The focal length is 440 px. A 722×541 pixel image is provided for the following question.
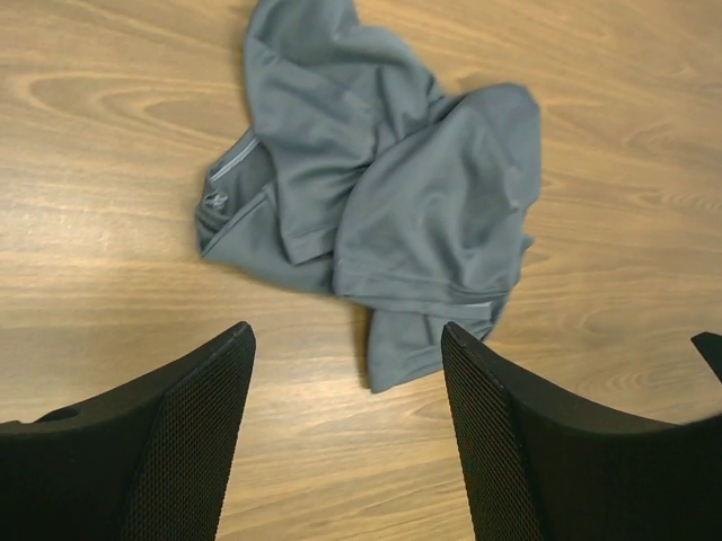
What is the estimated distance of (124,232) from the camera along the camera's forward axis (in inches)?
10.37

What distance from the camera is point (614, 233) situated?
1.569 feet

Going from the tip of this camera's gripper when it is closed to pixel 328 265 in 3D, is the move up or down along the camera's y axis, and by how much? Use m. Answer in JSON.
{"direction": "up", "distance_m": 0.026}

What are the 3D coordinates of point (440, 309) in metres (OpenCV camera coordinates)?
(0.059, 0.026, 0.343)

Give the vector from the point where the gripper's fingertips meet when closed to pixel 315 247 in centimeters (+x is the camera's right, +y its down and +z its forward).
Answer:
(-2.6, -3.8, 14.5)

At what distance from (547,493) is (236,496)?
288mm

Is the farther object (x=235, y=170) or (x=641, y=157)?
(x=641, y=157)

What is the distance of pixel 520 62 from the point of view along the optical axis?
406 mm

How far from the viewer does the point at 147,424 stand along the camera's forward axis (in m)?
0.077

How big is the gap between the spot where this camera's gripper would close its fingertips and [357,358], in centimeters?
19.4

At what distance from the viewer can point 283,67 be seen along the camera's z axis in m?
0.300

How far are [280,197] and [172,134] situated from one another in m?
0.078

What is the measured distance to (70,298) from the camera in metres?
0.252

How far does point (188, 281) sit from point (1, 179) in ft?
0.361

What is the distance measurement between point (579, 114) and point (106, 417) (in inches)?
19.43

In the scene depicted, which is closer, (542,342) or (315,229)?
(315,229)

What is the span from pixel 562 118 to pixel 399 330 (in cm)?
27.8

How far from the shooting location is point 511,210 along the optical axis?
12.98 inches

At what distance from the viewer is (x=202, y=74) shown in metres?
0.280

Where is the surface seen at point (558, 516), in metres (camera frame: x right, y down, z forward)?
(0.028, 0.035, 0.063)

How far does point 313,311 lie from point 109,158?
6.32 inches

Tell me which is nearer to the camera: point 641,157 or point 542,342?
point 542,342

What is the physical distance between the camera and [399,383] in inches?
13.74

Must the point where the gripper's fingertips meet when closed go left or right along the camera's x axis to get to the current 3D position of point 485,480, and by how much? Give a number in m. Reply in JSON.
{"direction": "right", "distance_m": 0.033}

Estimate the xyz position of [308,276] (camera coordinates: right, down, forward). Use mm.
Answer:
(-37, 0, 292)

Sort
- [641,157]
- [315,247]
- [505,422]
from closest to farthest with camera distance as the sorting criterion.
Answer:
[505,422], [315,247], [641,157]

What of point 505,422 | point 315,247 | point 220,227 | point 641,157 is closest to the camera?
point 505,422
